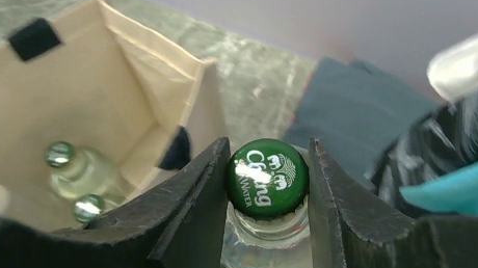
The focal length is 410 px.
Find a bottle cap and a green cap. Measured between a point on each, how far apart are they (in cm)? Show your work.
Bottle cap: pixel (60, 152), depth ≈ 39.4 cm
Green cap: pixel (268, 172), depth ≈ 12.6 cm
Gap across the image ≈ 21.3 cm
Depth gap = 39.4 − 12.6 = 26.8 cm
Straight-line distance = √(gap across the image² + depth gap²) = √(21.3² + 26.8²) = 34.2 cm
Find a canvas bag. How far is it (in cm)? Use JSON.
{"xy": [115, 89], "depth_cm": 46.9}
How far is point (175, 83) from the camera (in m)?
0.39
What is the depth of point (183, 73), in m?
0.37
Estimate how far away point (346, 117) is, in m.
0.55
